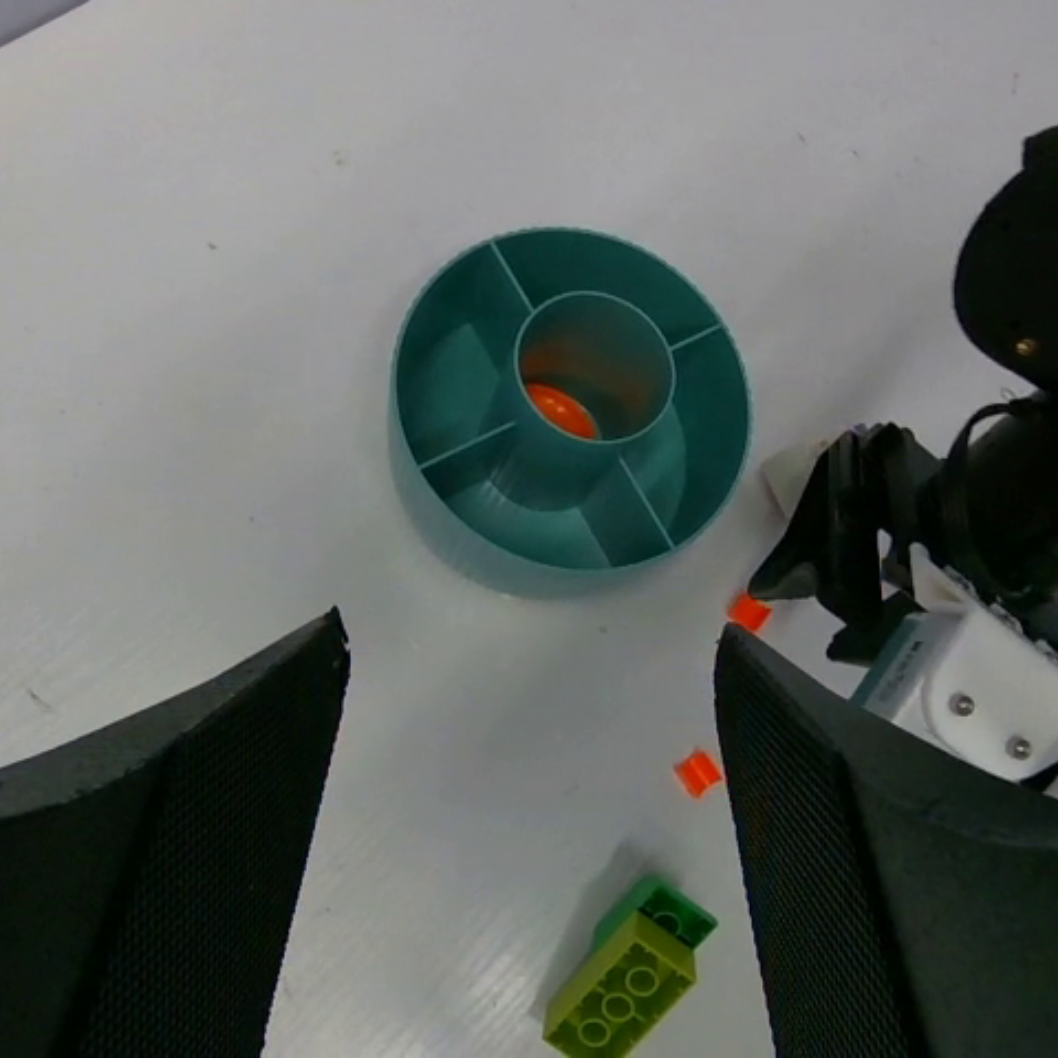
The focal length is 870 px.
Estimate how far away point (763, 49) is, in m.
0.534
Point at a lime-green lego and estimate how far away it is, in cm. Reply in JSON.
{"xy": [638, 975], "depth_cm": 34.8}
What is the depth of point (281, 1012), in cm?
35.2
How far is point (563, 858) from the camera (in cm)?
39.2
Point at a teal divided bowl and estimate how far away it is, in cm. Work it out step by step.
Position in the image: (569, 386)
Edges: (570, 230), (570, 591)
Size in the image = 591 − 230 = 361 px
Real size ≈ 15.4 cm
Depth = focal length × real size / size in the image = 870 × 15.4 / 361 = 37.1 cm
